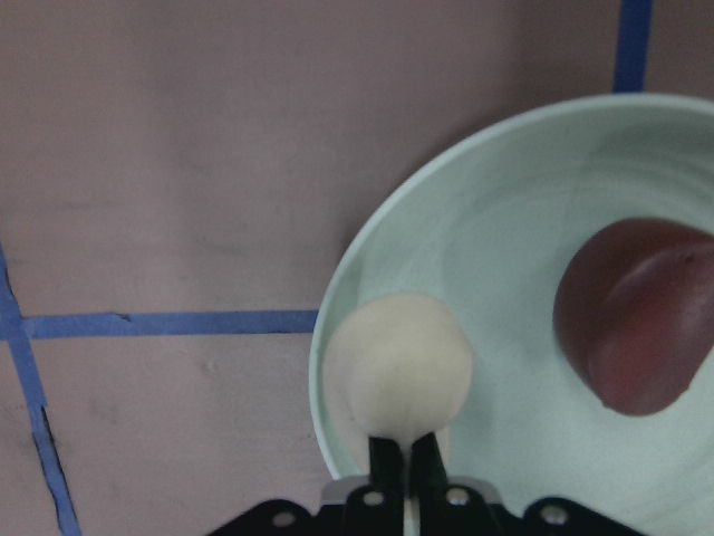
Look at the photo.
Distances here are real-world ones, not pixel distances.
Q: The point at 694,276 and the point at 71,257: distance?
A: 21.9 cm
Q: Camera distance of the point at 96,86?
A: 18.3 cm
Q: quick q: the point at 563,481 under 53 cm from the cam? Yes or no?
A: Yes
